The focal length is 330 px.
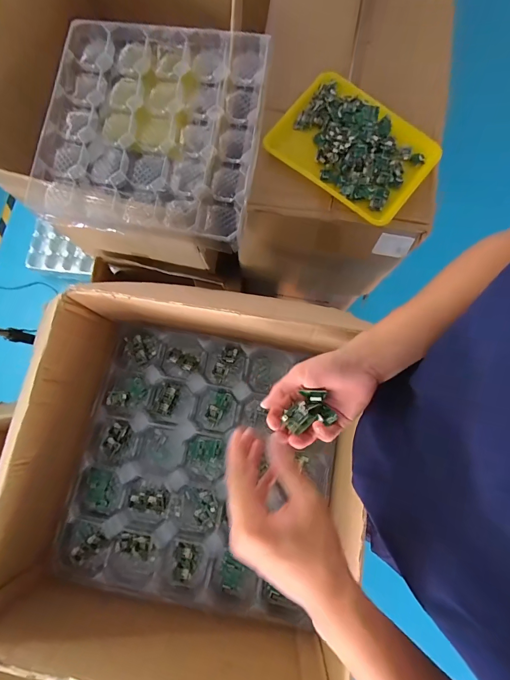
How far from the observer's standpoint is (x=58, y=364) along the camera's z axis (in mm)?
467

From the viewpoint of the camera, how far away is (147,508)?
20.92 inches

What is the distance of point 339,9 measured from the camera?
837 mm

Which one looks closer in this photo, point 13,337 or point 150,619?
point 150,619

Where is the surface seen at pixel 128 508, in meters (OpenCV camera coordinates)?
(-0.202, 0.271, 0.536)

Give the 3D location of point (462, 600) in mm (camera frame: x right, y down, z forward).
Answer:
(143, 180, 231)

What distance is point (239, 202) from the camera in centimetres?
60.6

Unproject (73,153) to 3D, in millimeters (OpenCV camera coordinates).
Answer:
(-350, -360, 644)

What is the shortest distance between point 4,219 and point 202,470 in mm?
1597

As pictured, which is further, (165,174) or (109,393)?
(165,174)

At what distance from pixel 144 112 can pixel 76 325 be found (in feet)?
1.423

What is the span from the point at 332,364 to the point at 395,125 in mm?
667

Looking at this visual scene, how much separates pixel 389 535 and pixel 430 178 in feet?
2.414

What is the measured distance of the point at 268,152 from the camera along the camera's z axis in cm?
72.5

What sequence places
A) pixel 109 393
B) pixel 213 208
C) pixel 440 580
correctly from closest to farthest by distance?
pixel 440 580
pixel 109 393
pixel 213 208

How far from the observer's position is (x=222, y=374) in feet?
1.888

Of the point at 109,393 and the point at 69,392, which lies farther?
the point at 109,393

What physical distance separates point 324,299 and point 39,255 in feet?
3.914

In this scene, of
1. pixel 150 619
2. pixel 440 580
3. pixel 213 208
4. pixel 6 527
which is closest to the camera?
pixel 440 580

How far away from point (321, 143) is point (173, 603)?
2.954 feet

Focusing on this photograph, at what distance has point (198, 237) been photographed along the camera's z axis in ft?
1.985

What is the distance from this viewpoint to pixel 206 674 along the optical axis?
39.8 centimetres

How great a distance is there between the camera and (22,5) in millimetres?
832
